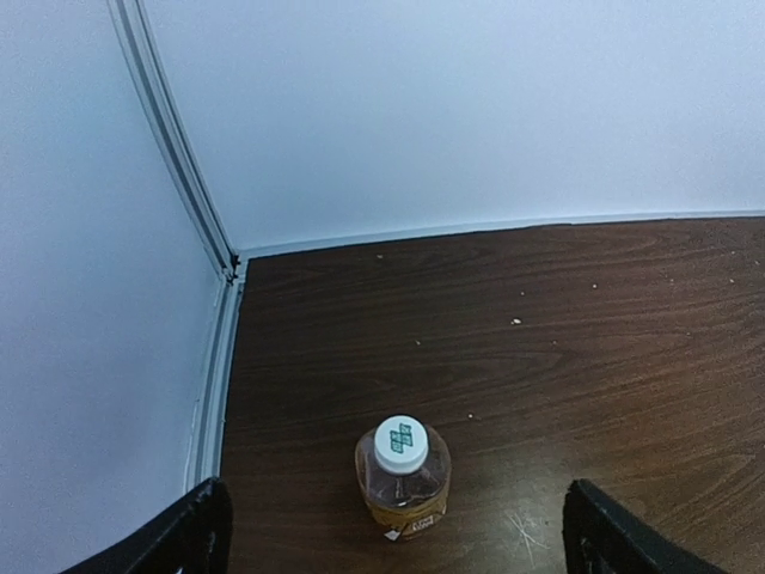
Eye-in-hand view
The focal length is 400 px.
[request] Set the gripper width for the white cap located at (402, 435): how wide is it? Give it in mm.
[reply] 30 millimeters wide.
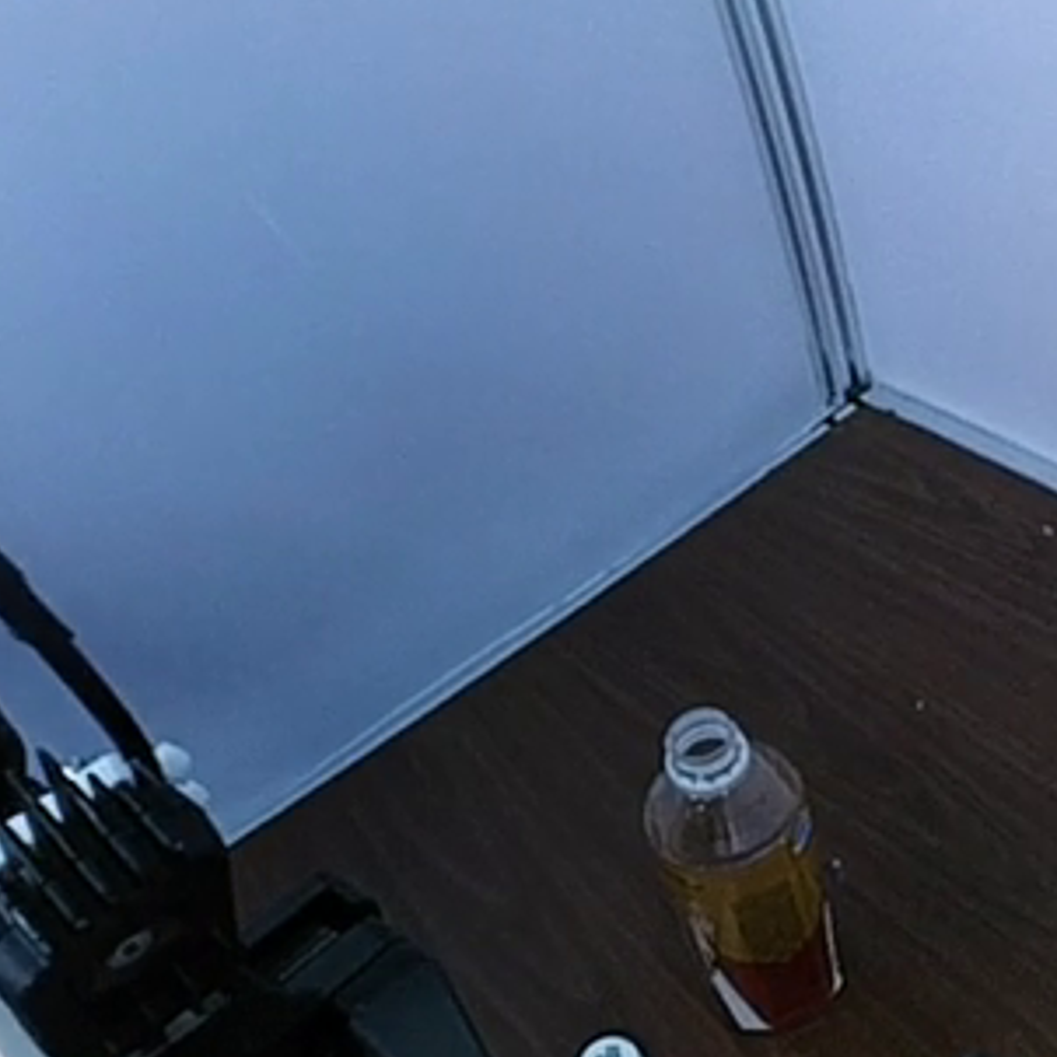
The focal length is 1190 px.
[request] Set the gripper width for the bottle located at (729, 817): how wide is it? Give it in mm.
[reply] 59 millimeters wide.
